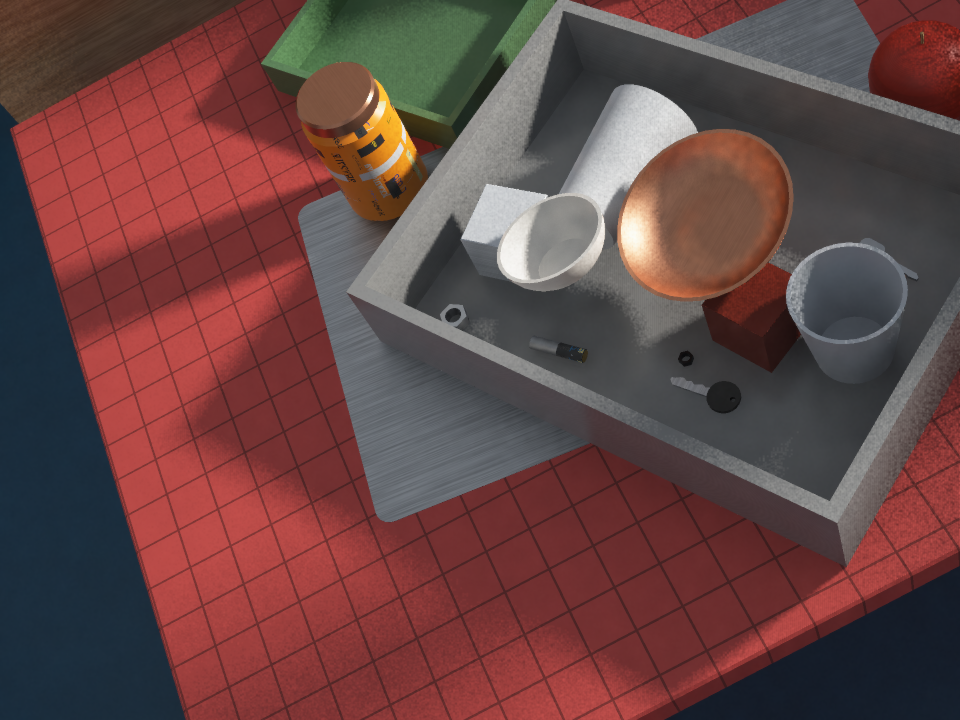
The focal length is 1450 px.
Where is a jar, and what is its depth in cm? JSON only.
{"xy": [360, 140], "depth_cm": 110.2}
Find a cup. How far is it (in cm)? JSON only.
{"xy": [849, 309], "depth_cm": 101.5}
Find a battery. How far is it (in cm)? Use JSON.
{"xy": [558, 349], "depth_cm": 107.1}
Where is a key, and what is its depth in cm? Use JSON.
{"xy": [713, 394], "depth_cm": 102.4}
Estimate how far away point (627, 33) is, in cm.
112.2
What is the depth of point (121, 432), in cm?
116.8
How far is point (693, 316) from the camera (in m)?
1.063
